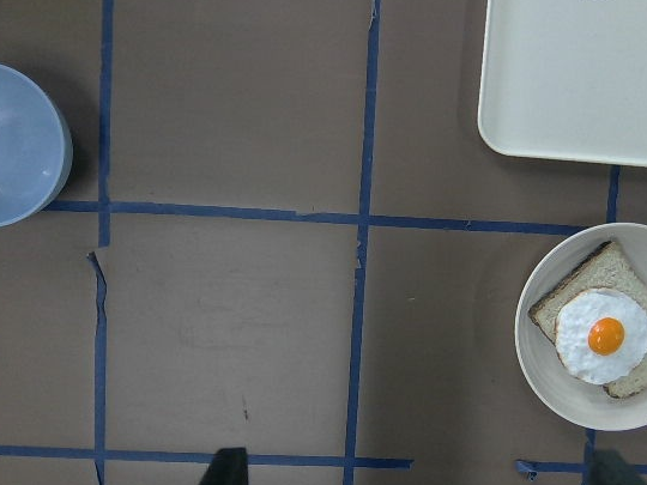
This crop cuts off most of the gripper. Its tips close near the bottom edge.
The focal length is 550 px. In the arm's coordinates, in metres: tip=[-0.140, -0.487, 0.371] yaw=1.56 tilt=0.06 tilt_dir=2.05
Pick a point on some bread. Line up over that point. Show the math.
Bread: pixel (604, 267)
Going straight down, the gripper lands at: (363, 292)
Error right in the image ≈ 0.228 m
Error up in the image ≈ 0.022 m
Image right, in the arm's axes = (cos(yaw), sin(yaw)) = (cos(1.56), sin(1.56)) = (0.011, 1.000)
Image up, in the arm's axes = (-sin(yaw), cos(yaw)) = (-1.000, 0.011)
Move = error right × image right + error up × image up = 0.228 × (0.011, 1.000) + 0.022 × (-1.000, 0.011) = (-0.019, 0.228) m
Target = tip + move = (-0.140, -0.487) + (-0.019, 0.228) = (-0.159, -0.259) m
Length of the move = √((-0.019)² + 0.228²) = 0.229 m
Lined up already (within 0.02 m)? 0.229 ≥ 0.02, so no
